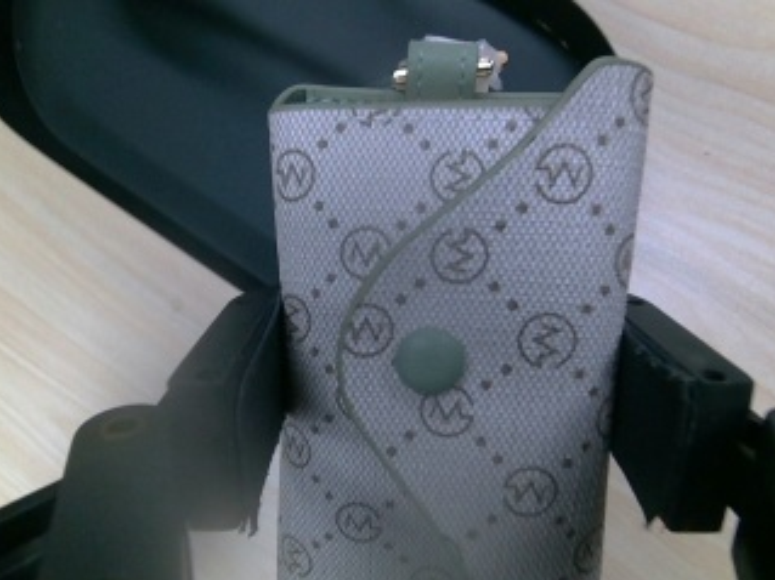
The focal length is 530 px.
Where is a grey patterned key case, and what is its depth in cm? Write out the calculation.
Position in the image: (455, 205)
Edge pixels: (287, 320), (620, 320)
Apparent size = 620 - 287 = 333 px
Physical size ≈ 4.9 cm
Distance from the camera = focal length × physical size / apparent size = 530 × 4.9 / 333 = 7.8 cm
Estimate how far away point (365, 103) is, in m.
0.07
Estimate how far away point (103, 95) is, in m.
0.24
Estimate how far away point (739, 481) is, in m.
0.07
